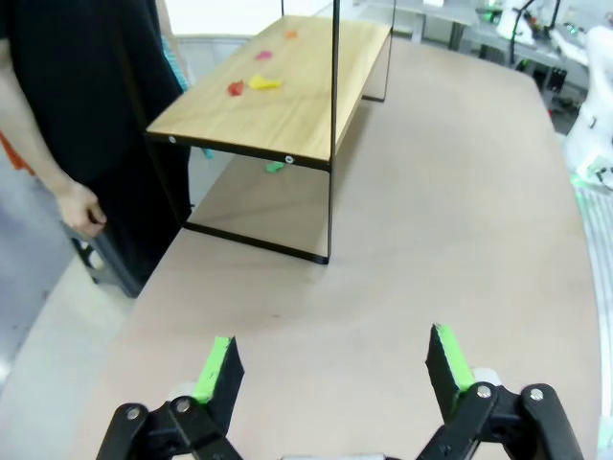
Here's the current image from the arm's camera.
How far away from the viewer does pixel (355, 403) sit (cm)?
31.3

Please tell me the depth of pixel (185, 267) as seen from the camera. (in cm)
41.1

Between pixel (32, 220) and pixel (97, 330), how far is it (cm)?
93.2

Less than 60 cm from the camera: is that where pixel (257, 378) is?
Yes

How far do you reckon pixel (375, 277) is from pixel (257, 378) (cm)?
17.8

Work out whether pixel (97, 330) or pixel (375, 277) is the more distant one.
pixel (97, 330)

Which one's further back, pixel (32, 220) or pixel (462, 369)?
pixel (32, 220)

